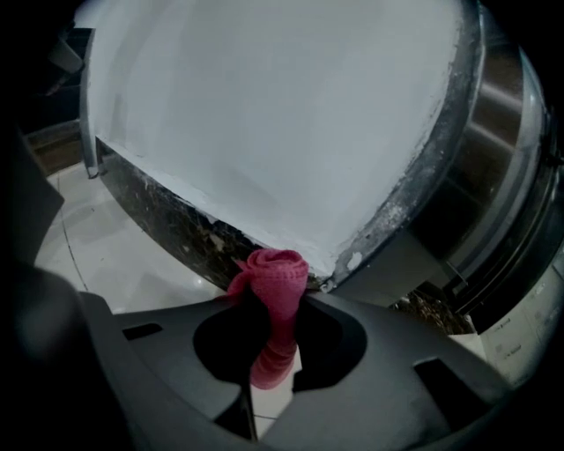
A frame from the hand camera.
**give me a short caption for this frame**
Gripper by a white panel

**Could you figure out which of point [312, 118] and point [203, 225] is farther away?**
Given point [312, 118] and point [203, 225], the farther one from the lens is point [203, 225].

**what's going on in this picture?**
A gripper holds a rolled pinkish-red cloth in front of a white panel with dark edging, above a light tiled floor.

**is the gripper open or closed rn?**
Closed on an item

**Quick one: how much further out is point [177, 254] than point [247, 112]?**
Subtracting the depth of point [247, 112] from that of point [177, 254] gives 10.9 centimeters.

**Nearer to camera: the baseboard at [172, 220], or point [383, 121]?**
When the baseboard at [172, 220] and point [383, 121] are compared by distance to the camera, the closer is point [383, 121].

